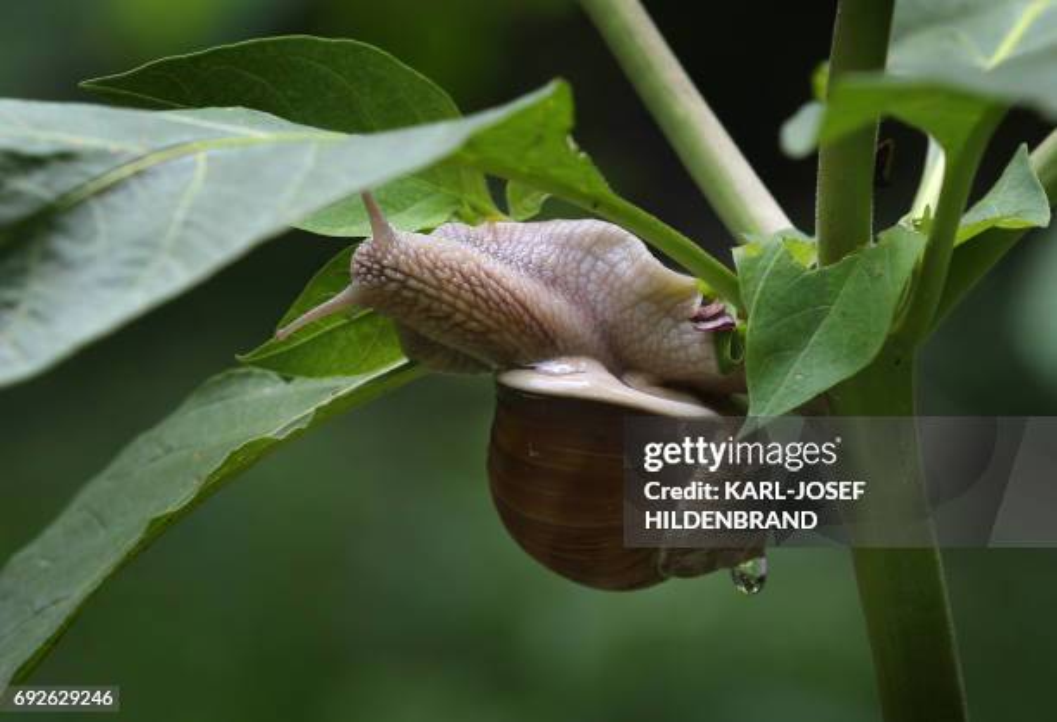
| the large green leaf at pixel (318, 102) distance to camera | 33.4 centimetres |
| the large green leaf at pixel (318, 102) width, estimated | 2.8 centimetres |
